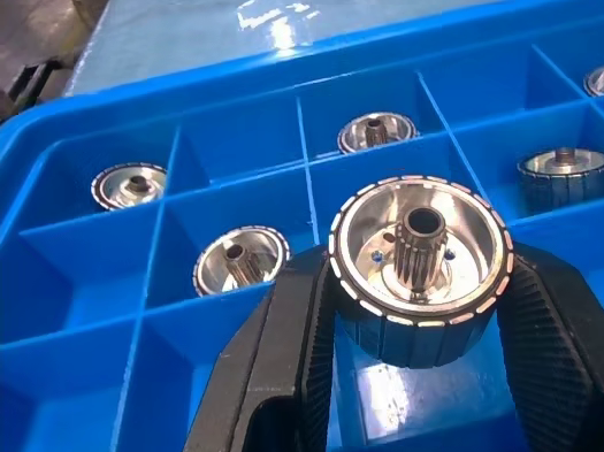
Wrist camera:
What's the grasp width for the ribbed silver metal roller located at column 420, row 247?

Around 3.3 centimeters across.

